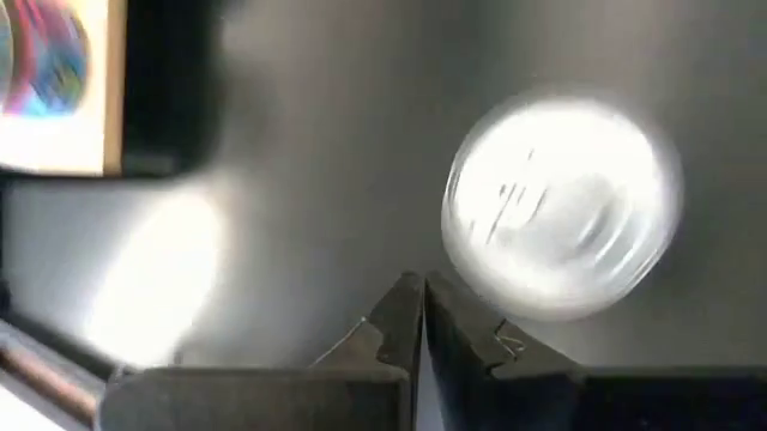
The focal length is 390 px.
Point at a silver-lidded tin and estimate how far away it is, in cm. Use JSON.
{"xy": [563, 201], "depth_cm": 19.0}
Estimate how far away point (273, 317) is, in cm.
27.4
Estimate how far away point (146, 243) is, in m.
0.322
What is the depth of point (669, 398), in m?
0.035
